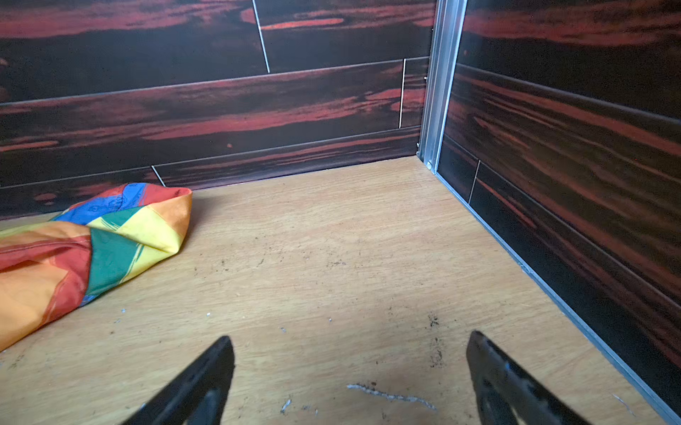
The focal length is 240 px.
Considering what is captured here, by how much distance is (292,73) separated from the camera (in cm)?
39.0

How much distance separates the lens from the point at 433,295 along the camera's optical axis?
0.775 ft

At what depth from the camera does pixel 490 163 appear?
36.5cm

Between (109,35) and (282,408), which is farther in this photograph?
(109,35)

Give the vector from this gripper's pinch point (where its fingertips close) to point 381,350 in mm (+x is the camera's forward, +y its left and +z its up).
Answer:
(105, -34, -58)

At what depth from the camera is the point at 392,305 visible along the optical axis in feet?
0.757

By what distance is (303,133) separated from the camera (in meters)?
0.452

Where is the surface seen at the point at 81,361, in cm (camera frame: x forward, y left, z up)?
(21.0, 22.9, -12.3)

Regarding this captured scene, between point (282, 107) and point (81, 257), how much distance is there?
1.056ft

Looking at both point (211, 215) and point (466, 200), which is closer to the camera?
point (211, 215)

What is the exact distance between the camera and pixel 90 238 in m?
0.255

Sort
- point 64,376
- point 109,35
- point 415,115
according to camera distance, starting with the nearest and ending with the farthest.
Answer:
point 64,376, point 109,35, point 415,115

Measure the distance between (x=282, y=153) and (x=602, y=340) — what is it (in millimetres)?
493

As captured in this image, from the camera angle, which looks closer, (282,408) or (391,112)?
(282,408)

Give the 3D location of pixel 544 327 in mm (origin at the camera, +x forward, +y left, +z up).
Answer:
(208, -179, -95)

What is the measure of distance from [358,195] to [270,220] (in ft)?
0.448

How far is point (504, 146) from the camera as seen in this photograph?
0.335m

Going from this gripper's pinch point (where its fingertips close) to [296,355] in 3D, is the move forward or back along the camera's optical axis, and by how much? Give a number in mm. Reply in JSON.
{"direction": "forward", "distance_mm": 107}

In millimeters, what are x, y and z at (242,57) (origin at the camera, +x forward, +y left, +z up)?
(363, 151, 219)

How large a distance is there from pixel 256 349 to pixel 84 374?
144 mm

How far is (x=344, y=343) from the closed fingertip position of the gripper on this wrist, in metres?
0.125

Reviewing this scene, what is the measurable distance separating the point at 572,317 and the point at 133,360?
43.5 cm

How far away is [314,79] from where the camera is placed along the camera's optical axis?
1.324 feet

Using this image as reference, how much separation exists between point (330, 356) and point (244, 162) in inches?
14.66

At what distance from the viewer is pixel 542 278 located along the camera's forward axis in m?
0.302

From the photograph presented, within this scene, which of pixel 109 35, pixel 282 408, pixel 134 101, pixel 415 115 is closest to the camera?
pixel 282 408

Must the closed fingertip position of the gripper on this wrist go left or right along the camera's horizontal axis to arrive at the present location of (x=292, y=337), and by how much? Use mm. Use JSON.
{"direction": "left", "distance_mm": 44}
